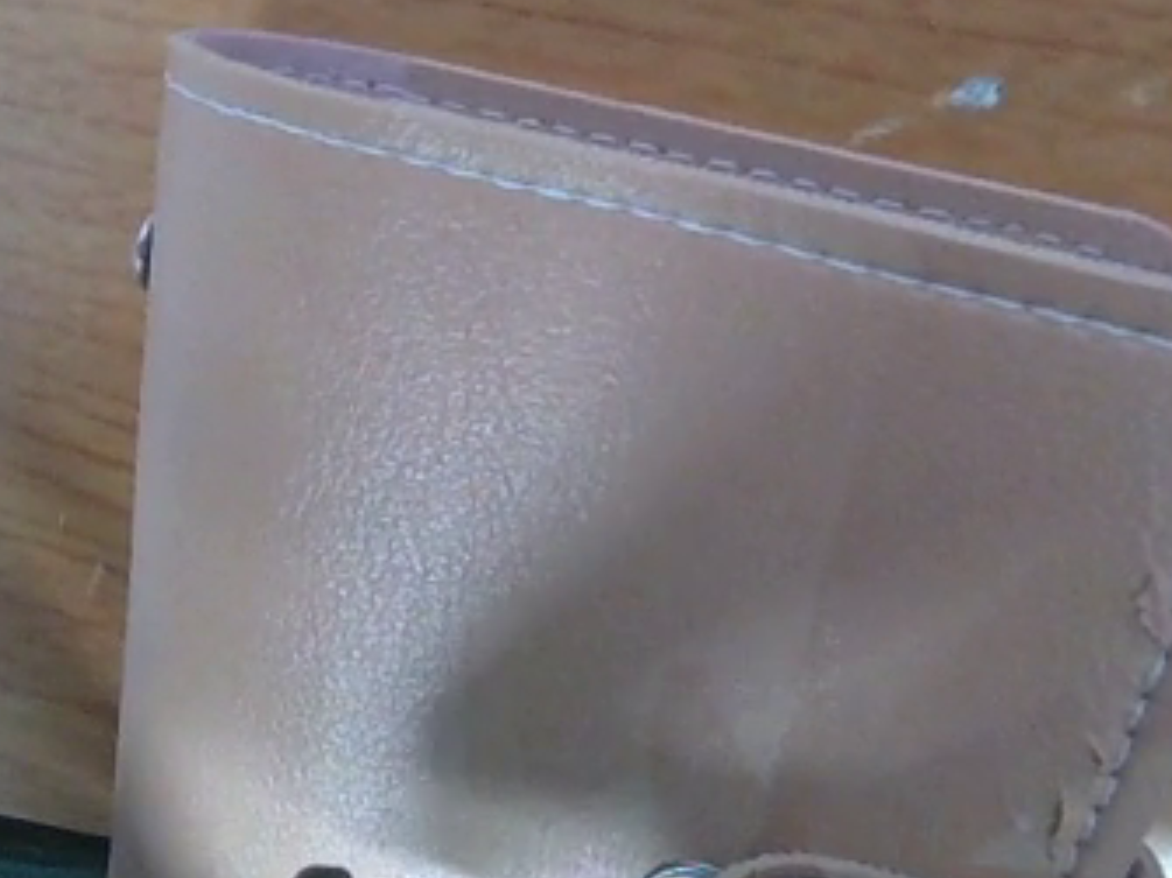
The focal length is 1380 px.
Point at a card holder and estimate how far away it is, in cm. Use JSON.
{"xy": [631, 575], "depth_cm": 9.0}
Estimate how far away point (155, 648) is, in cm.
10.9
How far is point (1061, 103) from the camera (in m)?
0.090
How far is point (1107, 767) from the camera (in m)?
0.084
